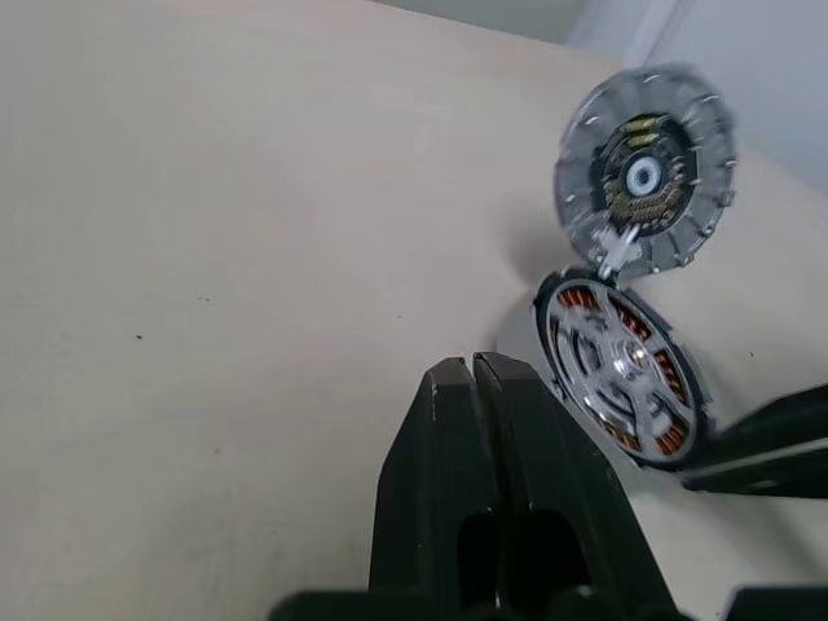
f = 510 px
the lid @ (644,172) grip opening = 0.07 meters
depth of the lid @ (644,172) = 0.22 meters
